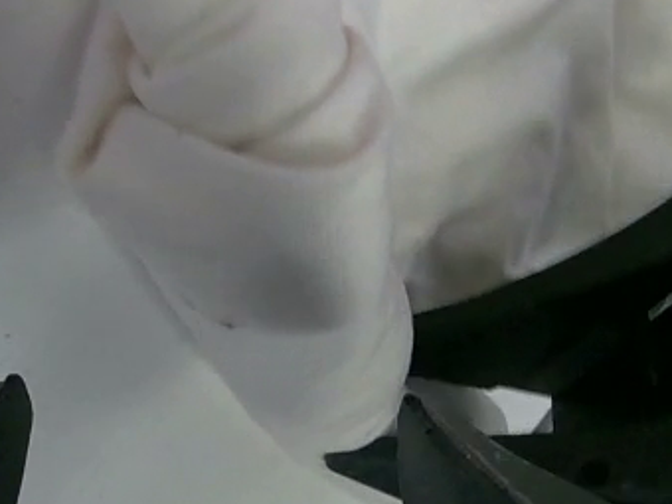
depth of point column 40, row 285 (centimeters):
19
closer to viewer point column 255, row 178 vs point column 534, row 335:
point column 255, row 178
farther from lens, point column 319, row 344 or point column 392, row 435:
point column 392, row 435
